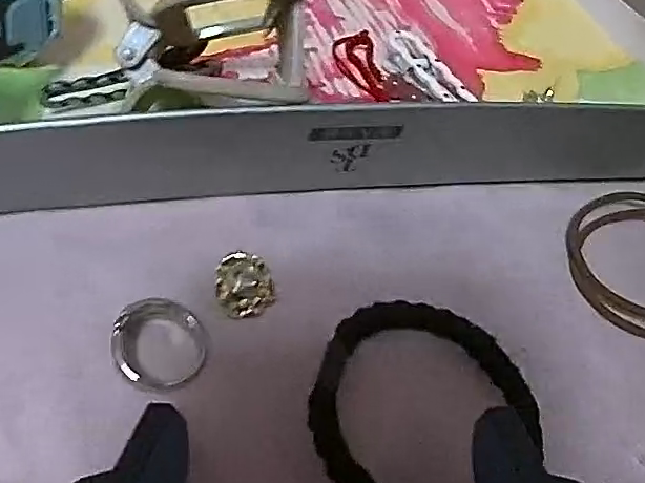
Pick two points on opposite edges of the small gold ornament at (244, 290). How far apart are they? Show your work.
Physical size: about 1.7 cm
Edge pixels: (240, 251), (248, 319)
Apparent size = sqrt((248 - 240)^2 + (319 - 251)^2) = 68 px
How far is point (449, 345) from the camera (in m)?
0.149
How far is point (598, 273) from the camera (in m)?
0.174
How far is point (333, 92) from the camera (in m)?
0.207
